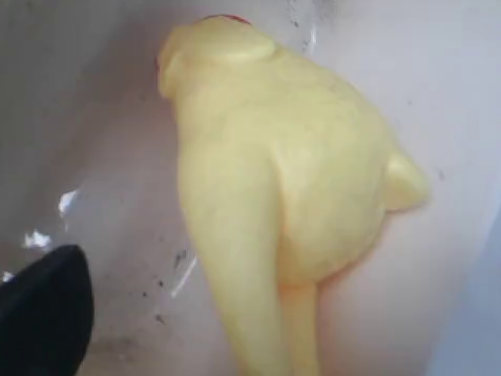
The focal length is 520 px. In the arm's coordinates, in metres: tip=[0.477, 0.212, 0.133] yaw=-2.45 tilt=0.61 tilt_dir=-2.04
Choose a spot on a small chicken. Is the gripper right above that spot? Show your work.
Small chicken: at (285, 169)
Going straight down, the gripper lands at: (113, 168)
Offset right in the picture ≈ 0.031 m
Offset up in the picture ≈ 0.015 m
Picture right, in the arm's axes = (cos(yaw), sin(yaw)) = (cos(-2.45), sin(-2.45)) = (-0.770, -0.638)
Picture up, in the arm's axes = (-sin(yaw), cos(yaw)) = (0.638, -0.770)
Move = offset right · picture right + offset up · picture up = 0.031 · (-0.770, -0.638) + 0.015 · (0.638, -0.770) = (-0.014, -0.031) m
Target = tip + move = (0.477, 0.212) + (-0.014, -0.031) = (0.463, 0.181) m
Length of the move = √((-0.014)² + (-0.031)²) = 0.034 m
Lined up (within 0.02 m)? 0.034 ≥ 0.02, so no
